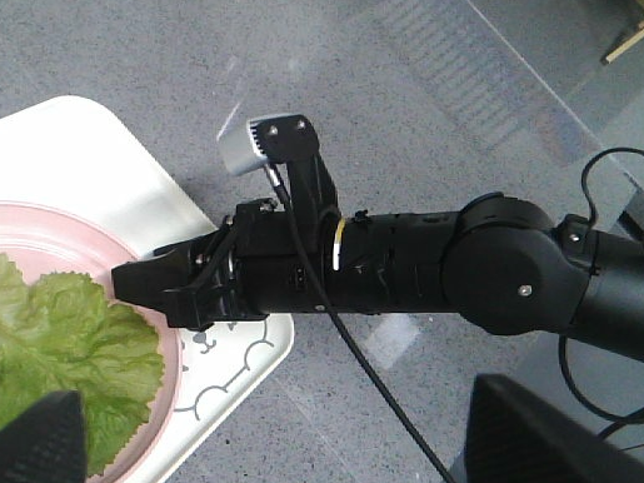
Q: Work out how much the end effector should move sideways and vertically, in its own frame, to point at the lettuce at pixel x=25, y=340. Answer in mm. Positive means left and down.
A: (+142, +102)
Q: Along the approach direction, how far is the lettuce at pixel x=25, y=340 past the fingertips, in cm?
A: 22
